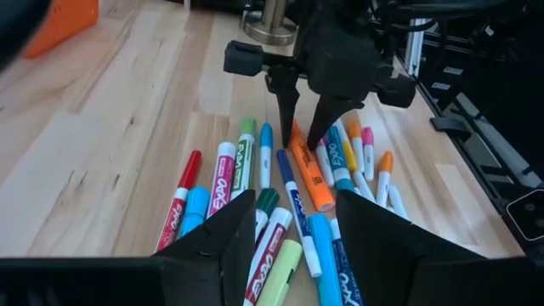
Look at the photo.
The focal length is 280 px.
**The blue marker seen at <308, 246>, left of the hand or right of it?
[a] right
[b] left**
a

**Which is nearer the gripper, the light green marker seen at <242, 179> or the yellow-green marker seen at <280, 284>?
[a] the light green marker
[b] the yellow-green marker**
b

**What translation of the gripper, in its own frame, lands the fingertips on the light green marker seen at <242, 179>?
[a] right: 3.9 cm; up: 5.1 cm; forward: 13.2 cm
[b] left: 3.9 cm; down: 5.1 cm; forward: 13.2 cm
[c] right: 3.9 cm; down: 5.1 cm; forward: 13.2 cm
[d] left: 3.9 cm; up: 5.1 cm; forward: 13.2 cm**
b

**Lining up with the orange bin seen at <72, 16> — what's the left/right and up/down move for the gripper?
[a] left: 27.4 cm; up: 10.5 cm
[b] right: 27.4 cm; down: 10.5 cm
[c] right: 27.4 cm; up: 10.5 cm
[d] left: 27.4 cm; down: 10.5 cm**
a

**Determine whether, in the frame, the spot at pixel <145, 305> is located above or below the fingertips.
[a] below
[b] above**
a

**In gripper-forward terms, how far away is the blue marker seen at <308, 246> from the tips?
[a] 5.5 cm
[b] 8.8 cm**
b

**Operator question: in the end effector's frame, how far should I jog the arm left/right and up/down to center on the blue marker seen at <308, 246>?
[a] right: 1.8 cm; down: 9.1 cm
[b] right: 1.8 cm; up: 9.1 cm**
a

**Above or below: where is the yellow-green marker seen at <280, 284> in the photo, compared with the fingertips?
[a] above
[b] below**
b

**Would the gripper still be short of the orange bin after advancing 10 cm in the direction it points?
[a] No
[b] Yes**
b

